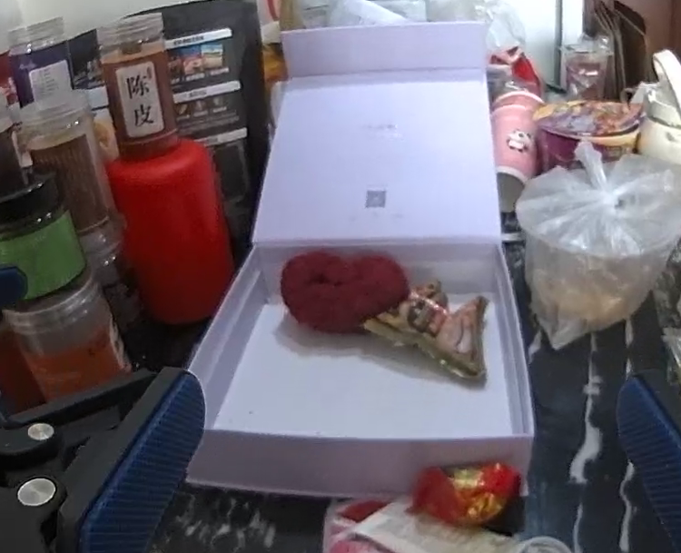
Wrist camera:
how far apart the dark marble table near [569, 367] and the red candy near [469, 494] 17 cm
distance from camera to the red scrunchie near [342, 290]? 45 cm
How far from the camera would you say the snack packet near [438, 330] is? 41 cm
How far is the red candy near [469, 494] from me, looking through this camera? 28 cm
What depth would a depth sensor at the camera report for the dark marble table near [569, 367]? 41 cm
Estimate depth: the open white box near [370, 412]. 40 cm
